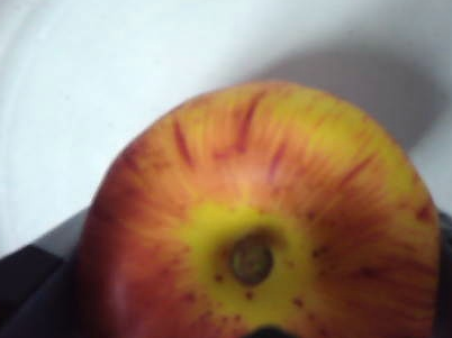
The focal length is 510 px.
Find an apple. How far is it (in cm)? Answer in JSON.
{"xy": [265, 208], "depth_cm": 8.3}
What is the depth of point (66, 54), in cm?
14.5
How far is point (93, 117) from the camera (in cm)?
14.9
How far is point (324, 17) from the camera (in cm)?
13.9
